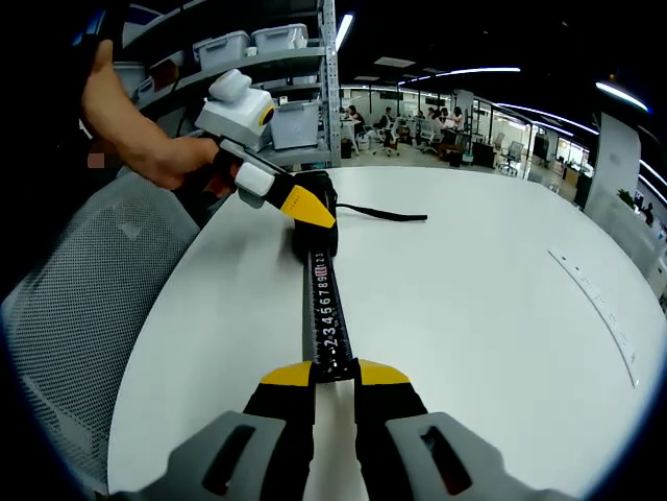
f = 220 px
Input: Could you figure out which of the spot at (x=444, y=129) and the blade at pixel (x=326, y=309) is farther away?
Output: The spot at (x=444, y=129)
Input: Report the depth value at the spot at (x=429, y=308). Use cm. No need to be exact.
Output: 18 cm
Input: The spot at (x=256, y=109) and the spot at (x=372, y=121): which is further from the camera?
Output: The spot at (x=372, y=121)
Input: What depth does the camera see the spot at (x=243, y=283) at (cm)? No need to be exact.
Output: 22 cm
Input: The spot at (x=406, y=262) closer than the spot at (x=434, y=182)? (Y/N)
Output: Y
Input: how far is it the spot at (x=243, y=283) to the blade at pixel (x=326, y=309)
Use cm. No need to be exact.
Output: 12 cm
